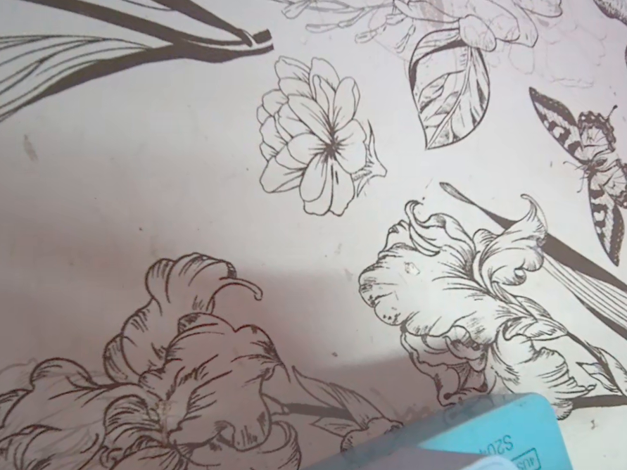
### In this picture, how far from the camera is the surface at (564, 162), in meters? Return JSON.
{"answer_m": 0.248}

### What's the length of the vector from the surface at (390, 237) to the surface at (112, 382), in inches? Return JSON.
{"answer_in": 4.5}

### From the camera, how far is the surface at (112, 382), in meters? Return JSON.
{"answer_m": 0.148}

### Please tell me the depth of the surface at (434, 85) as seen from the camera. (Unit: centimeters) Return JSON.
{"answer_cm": 23.2}

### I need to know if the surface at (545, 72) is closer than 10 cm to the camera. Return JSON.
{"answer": false}

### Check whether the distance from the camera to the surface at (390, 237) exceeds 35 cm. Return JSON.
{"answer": false}

